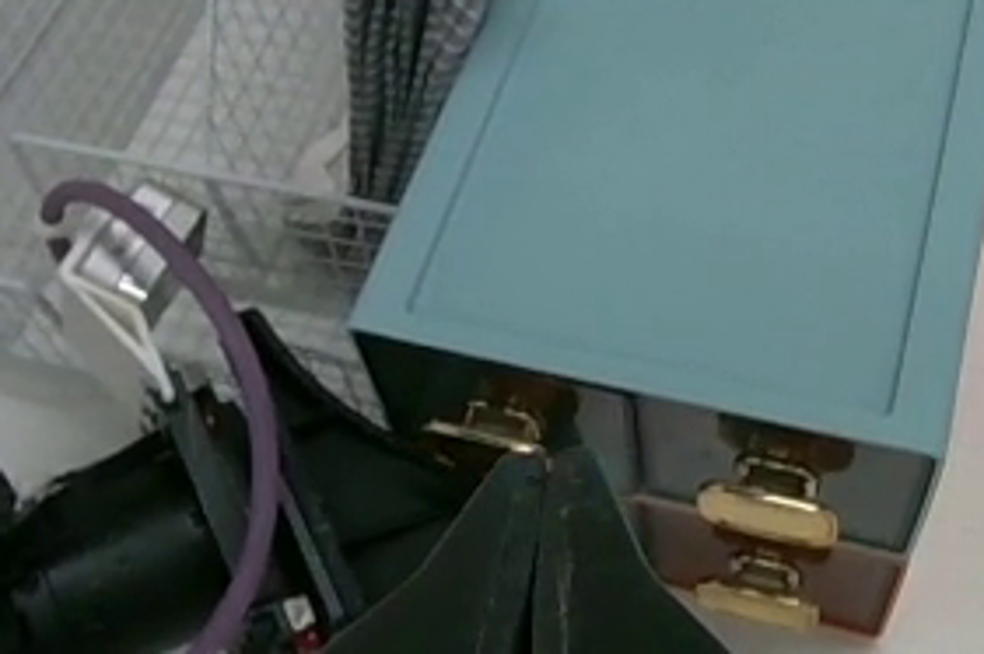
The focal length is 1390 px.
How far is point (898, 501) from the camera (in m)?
0.37
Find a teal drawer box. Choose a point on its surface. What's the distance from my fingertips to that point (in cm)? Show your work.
Where the fingertips would meet: at (553, 479), depth ≈ 14.9 cm
Teal drawer box: at (684, 239), depth ≈ 38.7 cm
Forward = object depth − fingertip depth = 38.7 − 14.9 = 23.8 cm
Right of the fingertips ≈ 2.8 cm
Down from the fingertips ≈ -3.6 cm
Distance = √(forward² + right² + down²) = √(23.8² + 2.8² + (-3.6)²) = 24.2 cm
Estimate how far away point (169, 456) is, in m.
0.38
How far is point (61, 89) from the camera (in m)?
0.63
